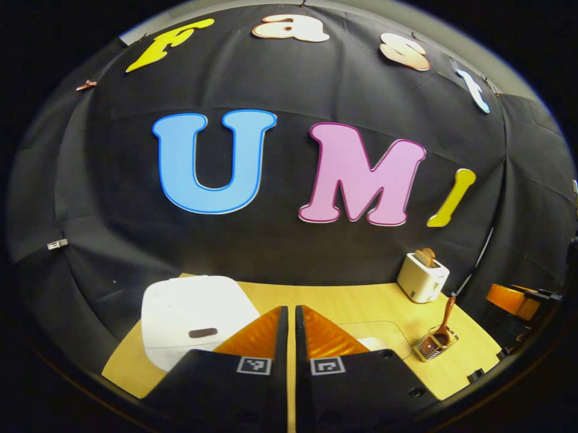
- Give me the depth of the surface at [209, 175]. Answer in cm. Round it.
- Looks like 46 cm.
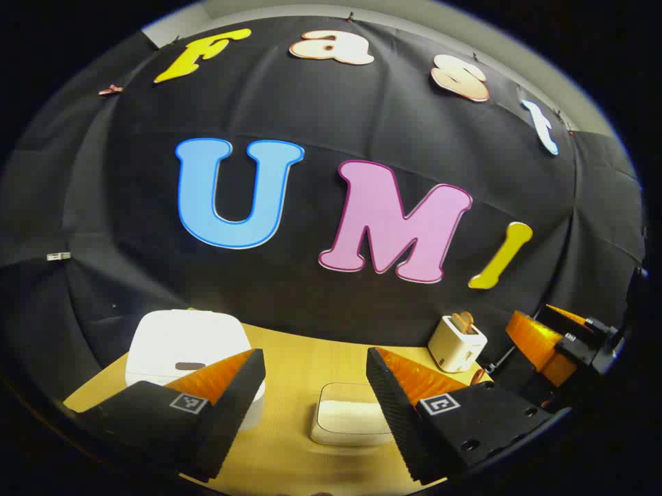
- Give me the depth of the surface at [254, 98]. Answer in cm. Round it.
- Looks like 39 cm.
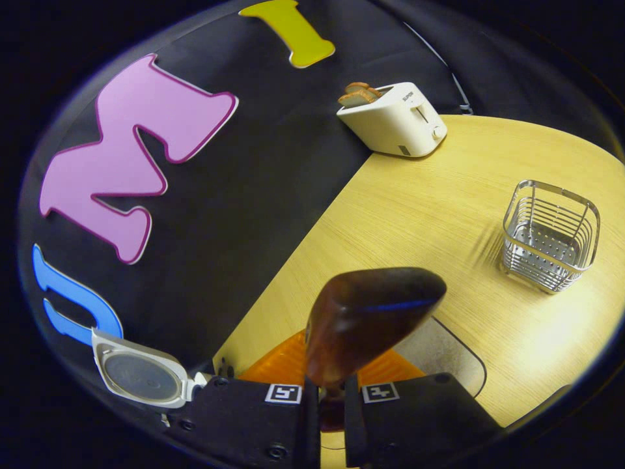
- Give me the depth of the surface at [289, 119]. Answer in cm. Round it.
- Looks like 36 cm.
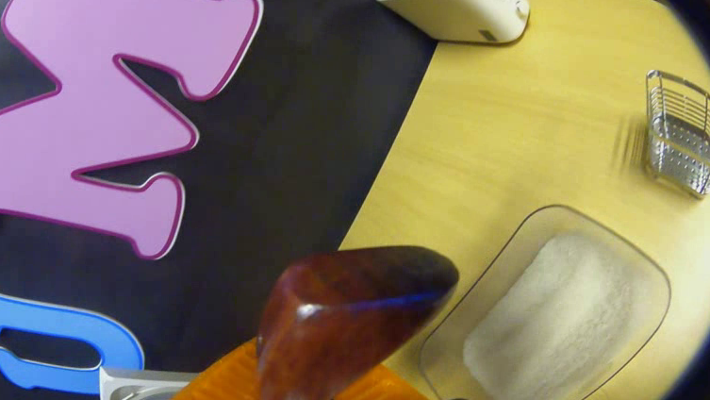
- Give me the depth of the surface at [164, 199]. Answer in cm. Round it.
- Looks like 29 cm.
